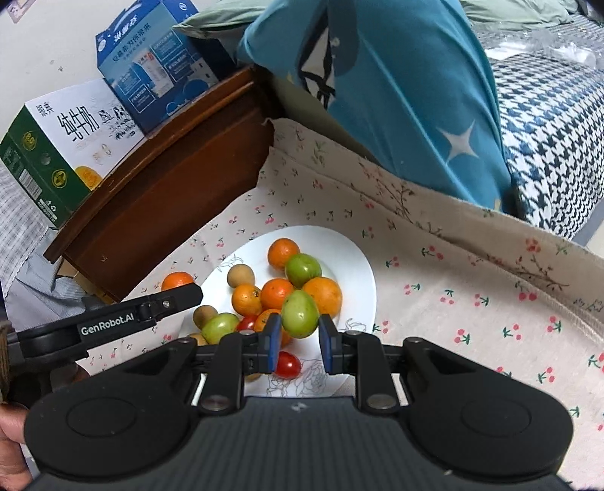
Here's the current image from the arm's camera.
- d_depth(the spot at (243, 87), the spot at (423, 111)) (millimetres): 210
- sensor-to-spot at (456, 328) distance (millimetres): 165
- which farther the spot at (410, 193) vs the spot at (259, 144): spot at (259, 144)
